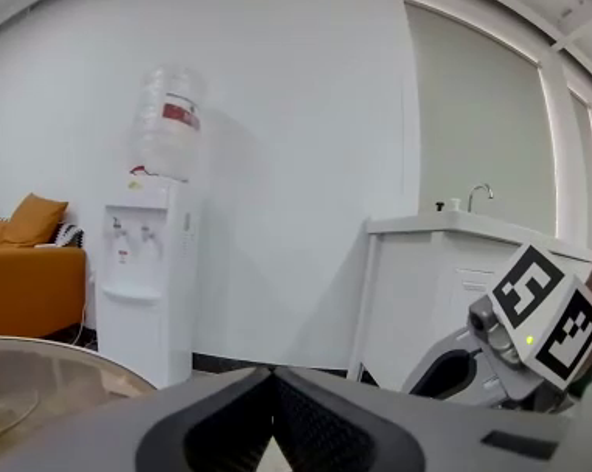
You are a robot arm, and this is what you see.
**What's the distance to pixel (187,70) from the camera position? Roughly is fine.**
77 cm

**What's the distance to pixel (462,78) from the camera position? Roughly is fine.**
125 cm

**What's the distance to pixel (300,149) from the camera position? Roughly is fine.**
104 cm

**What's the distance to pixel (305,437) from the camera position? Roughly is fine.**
7 cm

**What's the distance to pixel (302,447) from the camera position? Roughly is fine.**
7 cm

